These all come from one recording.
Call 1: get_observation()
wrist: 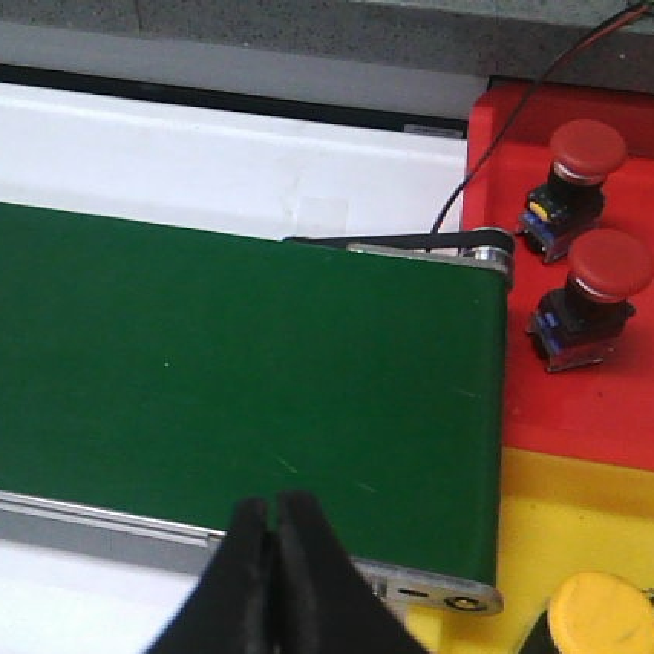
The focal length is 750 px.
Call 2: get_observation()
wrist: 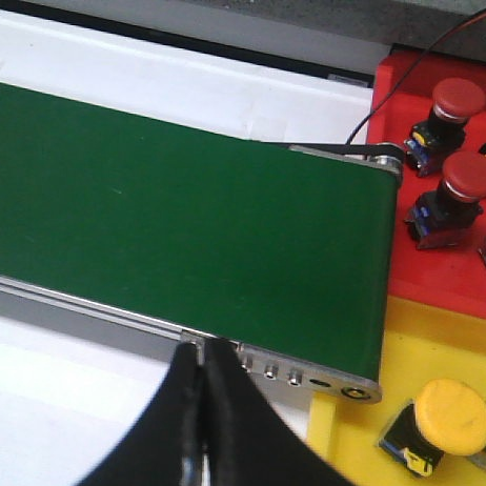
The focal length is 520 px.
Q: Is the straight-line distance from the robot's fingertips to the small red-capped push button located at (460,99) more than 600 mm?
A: nope
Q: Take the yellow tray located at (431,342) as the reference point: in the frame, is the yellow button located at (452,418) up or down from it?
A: down
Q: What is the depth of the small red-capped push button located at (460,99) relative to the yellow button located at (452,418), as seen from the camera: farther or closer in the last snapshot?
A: farther
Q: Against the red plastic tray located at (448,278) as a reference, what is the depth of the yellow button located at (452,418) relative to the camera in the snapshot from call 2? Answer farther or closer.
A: closer
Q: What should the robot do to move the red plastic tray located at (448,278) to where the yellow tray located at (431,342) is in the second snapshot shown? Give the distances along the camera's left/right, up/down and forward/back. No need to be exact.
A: 25 mm left / 43 mm down / 27 mm back
